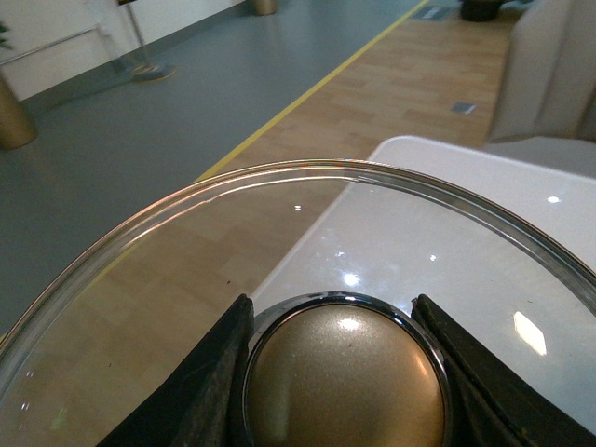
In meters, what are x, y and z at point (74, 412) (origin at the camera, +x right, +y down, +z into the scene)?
(-0.101, 0.083, 0.167)

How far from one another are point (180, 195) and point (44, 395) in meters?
0.095

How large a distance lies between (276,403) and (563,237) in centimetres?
53.3

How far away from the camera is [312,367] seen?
0.251ft

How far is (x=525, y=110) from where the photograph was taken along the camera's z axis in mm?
1068

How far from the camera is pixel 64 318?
14.8cm

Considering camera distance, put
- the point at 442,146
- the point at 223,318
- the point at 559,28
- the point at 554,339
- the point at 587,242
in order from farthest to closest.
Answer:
the point at 559,28, the point at 442,146, the point at 587,242, the point at 554,339, the point at 223,318

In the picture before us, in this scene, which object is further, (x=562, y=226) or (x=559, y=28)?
(x=559, y=28)

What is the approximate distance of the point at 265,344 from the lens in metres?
0.078

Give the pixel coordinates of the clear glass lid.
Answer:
[280,214]

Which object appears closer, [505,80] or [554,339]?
[554,339]

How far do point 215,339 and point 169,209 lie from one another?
0.352 feet

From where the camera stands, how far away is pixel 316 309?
0.083 m

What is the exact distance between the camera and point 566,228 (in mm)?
484

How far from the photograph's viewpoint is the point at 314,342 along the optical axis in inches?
3.11

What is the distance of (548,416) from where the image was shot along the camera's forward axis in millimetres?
61

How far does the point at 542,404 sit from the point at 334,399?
0.036 metres

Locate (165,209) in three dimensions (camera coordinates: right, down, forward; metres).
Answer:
(-0.060, -0.009, 0.170)
